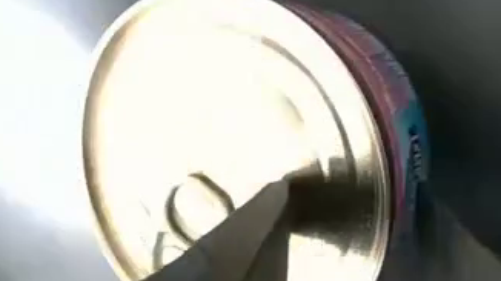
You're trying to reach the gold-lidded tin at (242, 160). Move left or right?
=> Left
